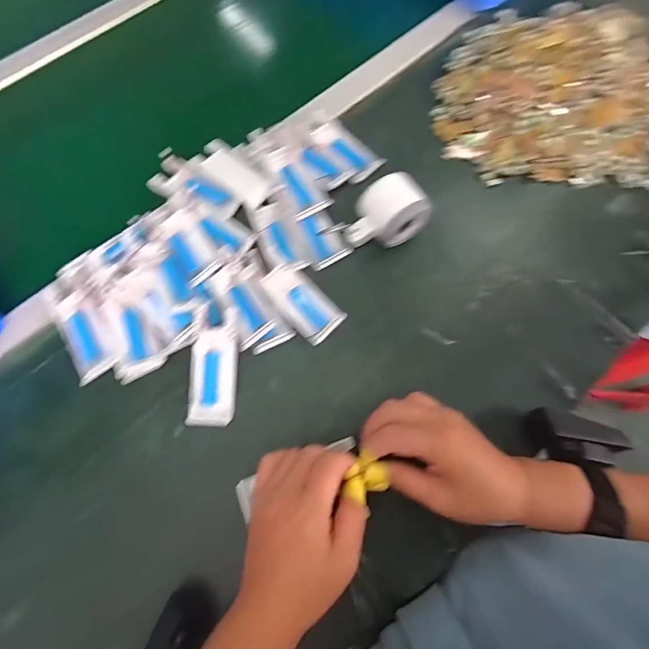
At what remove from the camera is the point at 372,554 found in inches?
12.70

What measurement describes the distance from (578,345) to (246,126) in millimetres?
769

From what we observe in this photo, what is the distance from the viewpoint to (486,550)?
30.7 centimetres

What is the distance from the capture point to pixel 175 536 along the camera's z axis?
35.2cm

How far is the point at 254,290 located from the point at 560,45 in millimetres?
472

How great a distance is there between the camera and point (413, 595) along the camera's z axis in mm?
311

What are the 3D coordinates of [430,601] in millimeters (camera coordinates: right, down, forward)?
(78, 208, 296)

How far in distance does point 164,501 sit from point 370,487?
20.2cm

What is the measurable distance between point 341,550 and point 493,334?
0.797ft

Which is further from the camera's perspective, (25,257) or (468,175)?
(25,257)

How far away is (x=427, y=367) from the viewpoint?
0.408 meters

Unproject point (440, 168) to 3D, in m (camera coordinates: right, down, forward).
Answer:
(0.137, -0.187, 0.437)

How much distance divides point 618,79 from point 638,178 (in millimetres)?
127

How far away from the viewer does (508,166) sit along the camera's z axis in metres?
0.431

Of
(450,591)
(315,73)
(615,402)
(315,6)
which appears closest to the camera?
(450,591)

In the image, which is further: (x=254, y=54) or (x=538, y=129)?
(x=254, y=54)

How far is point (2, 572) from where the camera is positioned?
0.362 meters

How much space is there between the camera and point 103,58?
612 millimetres

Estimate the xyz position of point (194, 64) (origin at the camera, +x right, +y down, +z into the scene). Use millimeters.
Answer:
(-267, -529, 703)

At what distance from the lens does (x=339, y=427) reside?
0.409 meters

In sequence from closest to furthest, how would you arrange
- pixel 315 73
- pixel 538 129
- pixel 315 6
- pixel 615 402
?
pixel 538 129 < pixel 315 6 < pixel 315 73 < pixel 615 402

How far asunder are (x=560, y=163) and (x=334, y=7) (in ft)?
1.786

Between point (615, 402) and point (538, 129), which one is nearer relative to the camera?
point (538, 129)
